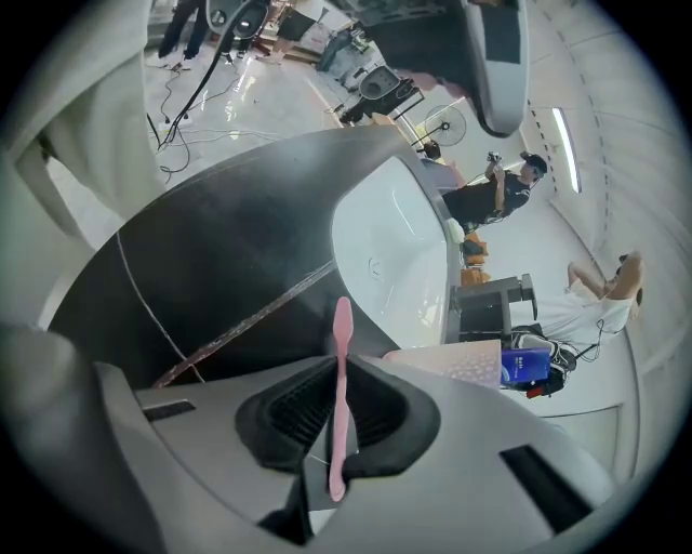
[request] How much distance separates the camera from the point at (294, 263)?
Options: 52 mm | 109 mm
[reply] 109 mm
[request] Depth of the point at (265, 213) from the viewer?
Options: 101 mm | 176 mm | 307 mm
[reply] 101 mm
[request] Find which of the point at (442, 341) and the point at (471, 289) lies farther from the camera.
Options: the point at (471, 289) | the point at (442, 341)
[reply] the point at (471, 289)
[request] Range to the point at (236, 293)?
Options: 118 mm | 80 mm | 55 mm | 174 mm
[reply] 80 mm
[request] Camera distance of the point at (457, 184)?
Options: 1709 mm | 899 mm | 249 mm | 473 mm
[reply] 899 mm
[request] how far the point at (480, 252) from the point at (442, 341)
Options: 3562 mm | 1821 mm
[reply] 3562 mm
[request] Find the depth of the point at (480, 252).
Options: 9728 mm | 4138 mm | 6345 mm | 2699 mm
[reply] 2699 mm
